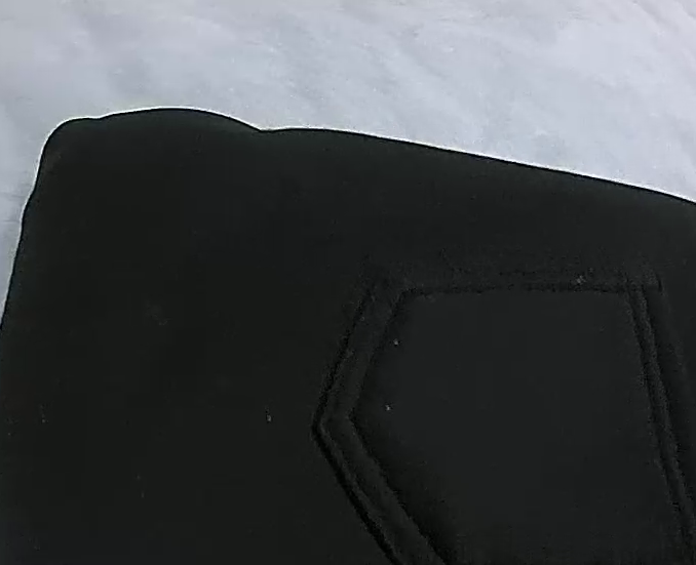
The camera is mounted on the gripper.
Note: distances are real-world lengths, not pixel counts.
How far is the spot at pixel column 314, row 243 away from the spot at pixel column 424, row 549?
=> 0.080 m
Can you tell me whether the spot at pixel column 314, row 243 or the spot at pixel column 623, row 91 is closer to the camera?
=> the spot at pixel column 314, row 243
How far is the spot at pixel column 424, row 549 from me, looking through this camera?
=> 0.130 m
